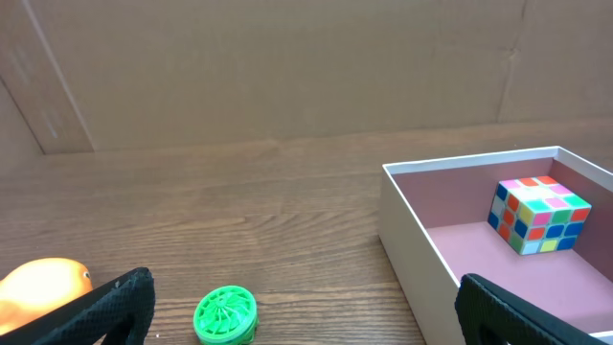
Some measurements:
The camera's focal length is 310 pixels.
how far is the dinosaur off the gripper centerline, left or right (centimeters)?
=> 22.4 cm to the left
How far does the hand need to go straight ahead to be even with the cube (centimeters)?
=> approximately 17.0 cm
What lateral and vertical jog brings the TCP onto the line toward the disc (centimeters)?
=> 6.4 cm to the left and 13.8 cm down
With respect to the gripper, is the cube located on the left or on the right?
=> right
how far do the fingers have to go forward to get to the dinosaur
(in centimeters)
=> approximately 11.7 cm
